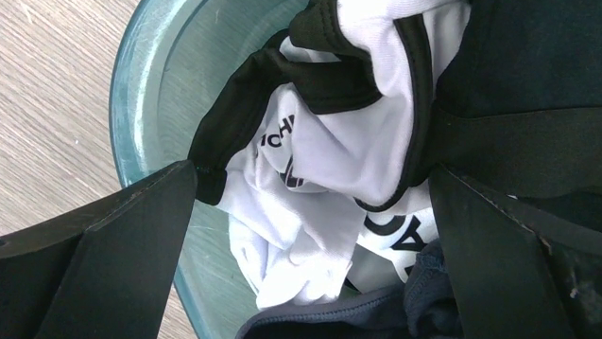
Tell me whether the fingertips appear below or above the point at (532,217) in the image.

Above.

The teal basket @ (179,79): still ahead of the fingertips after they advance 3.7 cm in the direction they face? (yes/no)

Yes.

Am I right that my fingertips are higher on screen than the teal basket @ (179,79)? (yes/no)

No.

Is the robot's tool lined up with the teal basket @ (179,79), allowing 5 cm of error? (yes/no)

No.

